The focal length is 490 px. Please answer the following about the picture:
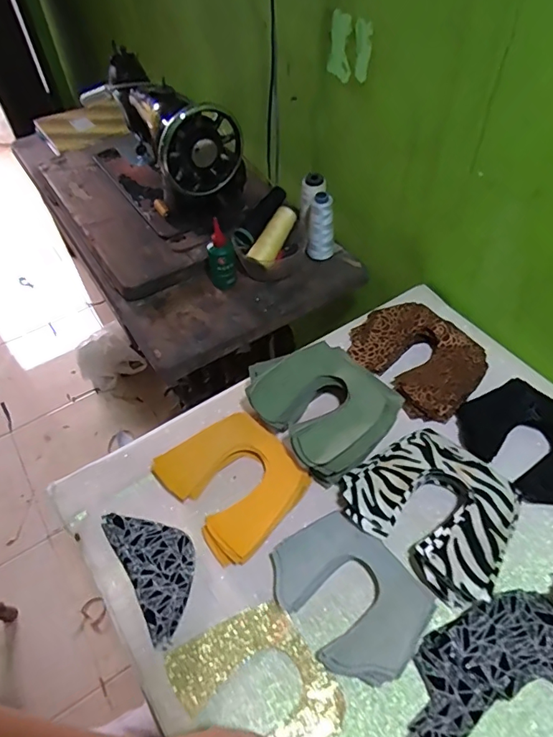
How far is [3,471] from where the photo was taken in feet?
4.688

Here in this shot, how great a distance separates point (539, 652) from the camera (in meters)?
0.446

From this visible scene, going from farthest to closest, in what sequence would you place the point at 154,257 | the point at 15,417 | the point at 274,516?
the point at 15,417 > the point at 154,257 > the point at 274,516

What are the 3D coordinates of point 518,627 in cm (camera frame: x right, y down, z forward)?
(22.5, 24.0, 45.9)

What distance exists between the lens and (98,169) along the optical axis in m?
1.029

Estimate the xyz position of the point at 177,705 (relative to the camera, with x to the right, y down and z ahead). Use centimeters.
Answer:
(-9.2, 31.4, 46.1)

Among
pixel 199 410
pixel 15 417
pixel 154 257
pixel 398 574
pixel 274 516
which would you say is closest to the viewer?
pixel 398 574

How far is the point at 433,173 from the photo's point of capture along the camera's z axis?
0.673 metres

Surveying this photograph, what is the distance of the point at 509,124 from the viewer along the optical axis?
550 mm

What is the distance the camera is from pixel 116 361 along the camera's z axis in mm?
1534

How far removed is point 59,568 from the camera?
4.063 ft

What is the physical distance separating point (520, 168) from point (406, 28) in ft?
0.761

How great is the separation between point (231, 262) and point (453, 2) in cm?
42.7

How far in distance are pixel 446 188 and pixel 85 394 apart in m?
1.266

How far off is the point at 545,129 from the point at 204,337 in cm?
49.8

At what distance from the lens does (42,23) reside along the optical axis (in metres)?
1.828

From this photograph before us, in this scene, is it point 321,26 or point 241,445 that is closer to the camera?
point 241,445

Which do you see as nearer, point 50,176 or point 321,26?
point 321,26

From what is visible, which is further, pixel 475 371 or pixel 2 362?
pixel 2 362

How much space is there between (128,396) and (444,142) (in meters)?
1.232

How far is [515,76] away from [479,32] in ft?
0.217

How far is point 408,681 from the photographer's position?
46.3 centimetres

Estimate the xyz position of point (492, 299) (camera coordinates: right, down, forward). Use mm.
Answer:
(303, -97, 692)
